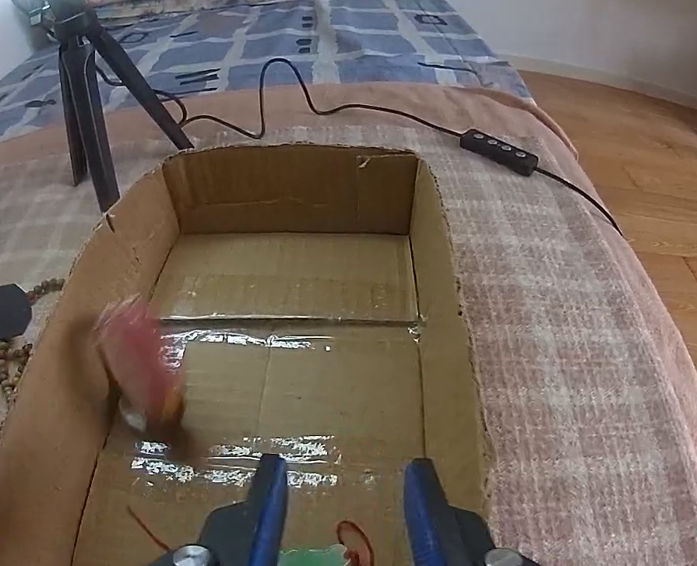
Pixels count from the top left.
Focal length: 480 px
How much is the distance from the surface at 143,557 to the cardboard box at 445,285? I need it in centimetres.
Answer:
Approximately 17.7 centimeters.
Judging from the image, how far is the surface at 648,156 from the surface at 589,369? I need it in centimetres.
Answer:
Approximately 121.1 centimeters.
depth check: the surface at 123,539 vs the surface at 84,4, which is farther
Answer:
The surface at 84,4.
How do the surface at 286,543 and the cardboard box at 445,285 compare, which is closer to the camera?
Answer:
The surface at 286,543.
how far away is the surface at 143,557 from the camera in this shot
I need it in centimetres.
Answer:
Approximately 16.3 centimeters.
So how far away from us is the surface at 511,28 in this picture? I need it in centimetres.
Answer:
Approximately 141.8 centimeters.
